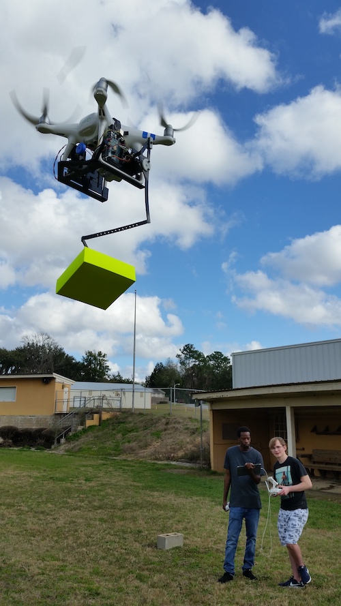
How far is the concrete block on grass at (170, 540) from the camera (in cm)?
580.9
